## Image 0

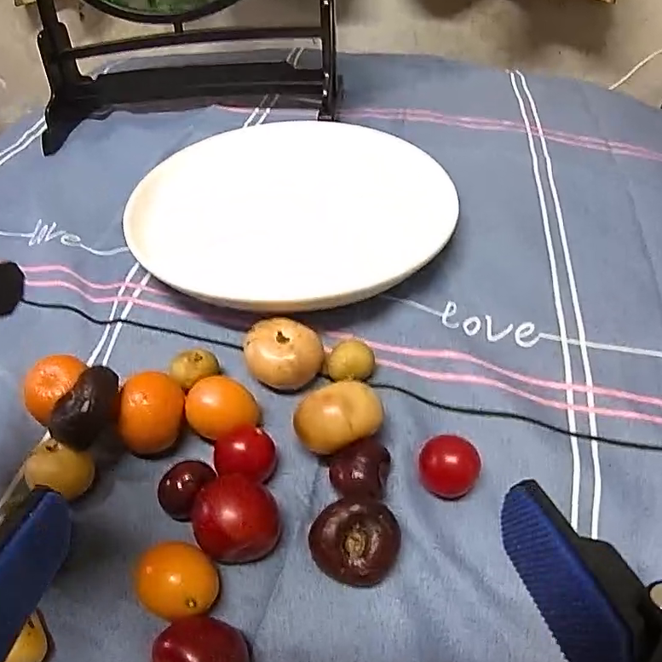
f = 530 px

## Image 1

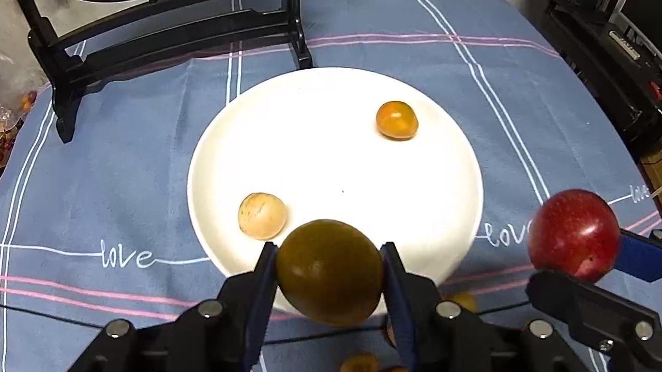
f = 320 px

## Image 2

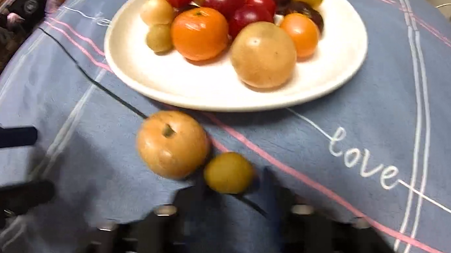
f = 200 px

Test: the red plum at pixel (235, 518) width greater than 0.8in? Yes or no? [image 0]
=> yes
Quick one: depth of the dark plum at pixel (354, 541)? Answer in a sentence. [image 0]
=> The dark plum at pixel (354, 541) sits about 8.7in away.
